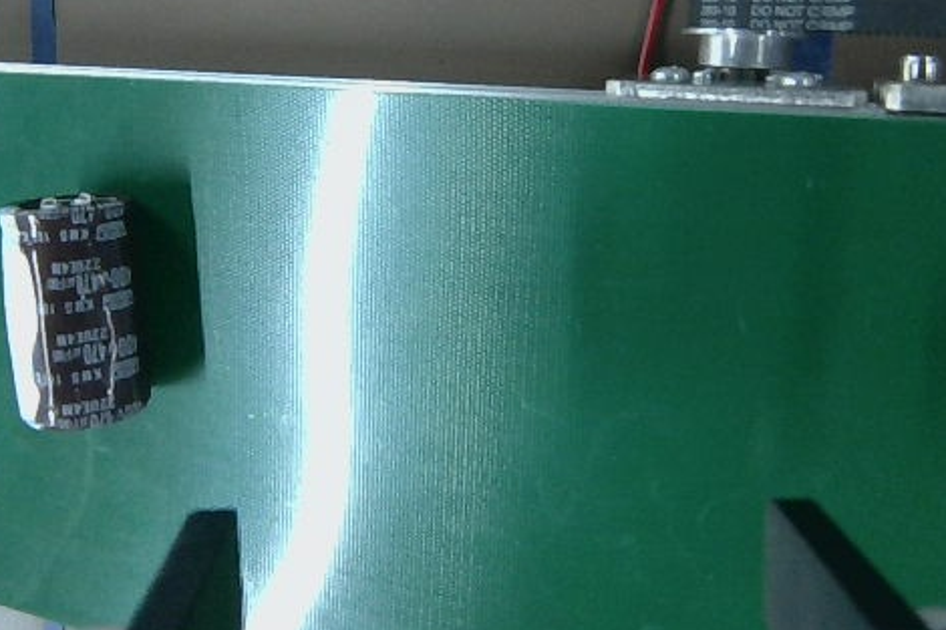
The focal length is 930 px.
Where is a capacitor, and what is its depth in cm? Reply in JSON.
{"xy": [81, 377], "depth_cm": 21.9}
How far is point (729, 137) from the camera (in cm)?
18.2
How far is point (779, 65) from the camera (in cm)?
20.0
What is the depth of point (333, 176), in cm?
21.4
